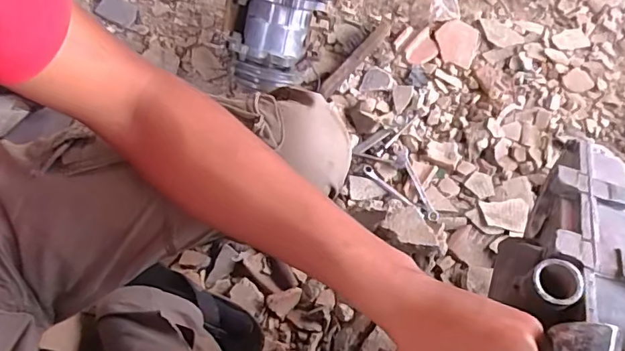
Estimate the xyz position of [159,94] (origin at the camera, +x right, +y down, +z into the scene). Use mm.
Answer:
(-107, -57, 350)

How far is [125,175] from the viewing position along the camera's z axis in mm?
420

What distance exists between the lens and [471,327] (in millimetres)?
289

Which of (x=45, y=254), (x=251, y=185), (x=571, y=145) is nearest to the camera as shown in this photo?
(x=251, y=185)

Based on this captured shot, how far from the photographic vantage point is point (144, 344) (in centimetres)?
58.3

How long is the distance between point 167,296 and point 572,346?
544 mm

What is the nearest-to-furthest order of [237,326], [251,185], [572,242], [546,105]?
[251,185]
[572,242]
[237,326]
[546,105]

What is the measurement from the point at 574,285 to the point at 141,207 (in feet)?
1.101

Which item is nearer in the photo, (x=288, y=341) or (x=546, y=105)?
(x=288, y=341)

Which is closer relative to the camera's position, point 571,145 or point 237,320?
point 571,145

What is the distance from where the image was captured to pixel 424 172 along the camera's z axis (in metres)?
0.910

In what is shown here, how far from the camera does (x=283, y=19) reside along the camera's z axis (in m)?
0.846

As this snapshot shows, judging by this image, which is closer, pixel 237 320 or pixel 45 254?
pixel 45 254

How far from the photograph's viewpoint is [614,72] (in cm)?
103.2

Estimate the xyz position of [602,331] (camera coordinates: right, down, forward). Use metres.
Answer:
(0.157, 0.084, 0.271)

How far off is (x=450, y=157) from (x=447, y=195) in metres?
0.072

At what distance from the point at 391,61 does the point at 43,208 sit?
2.422 ft

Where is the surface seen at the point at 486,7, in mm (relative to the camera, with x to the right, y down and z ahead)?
(373, -361, 1069)

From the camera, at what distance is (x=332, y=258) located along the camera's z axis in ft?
1.068

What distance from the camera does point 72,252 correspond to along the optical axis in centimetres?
44.7

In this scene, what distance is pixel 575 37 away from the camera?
3.493 ft

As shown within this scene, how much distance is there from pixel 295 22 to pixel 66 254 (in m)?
0.562

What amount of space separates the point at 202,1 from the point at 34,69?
810 mm
